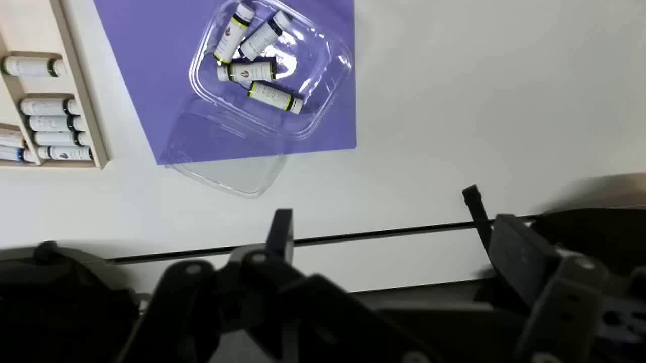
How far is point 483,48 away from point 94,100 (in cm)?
57.4

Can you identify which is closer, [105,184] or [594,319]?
[594,319]

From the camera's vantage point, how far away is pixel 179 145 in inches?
23.14

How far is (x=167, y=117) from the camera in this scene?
55.9 centimetres

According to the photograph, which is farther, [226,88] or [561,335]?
[226,88]

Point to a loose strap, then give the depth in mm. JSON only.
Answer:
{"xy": [477, 207], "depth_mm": 722}

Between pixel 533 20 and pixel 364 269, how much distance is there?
1.776 feet

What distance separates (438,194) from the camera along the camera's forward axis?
2.285ft

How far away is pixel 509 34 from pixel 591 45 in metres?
0.14

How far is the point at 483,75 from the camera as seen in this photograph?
1.869ft

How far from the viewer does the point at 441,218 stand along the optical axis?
733 millimetres

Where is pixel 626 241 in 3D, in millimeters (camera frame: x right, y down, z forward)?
(528, 103, 651)

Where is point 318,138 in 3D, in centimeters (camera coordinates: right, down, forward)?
(-1.3, -7.3, 60.4)

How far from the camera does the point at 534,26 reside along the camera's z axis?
0.53 m

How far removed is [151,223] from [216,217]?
4.59 inches

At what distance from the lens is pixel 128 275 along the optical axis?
745 mm

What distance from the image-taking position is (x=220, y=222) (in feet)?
2.26

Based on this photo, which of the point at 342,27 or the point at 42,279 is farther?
the point at 42,279

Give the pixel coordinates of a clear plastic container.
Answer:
(323, 75)
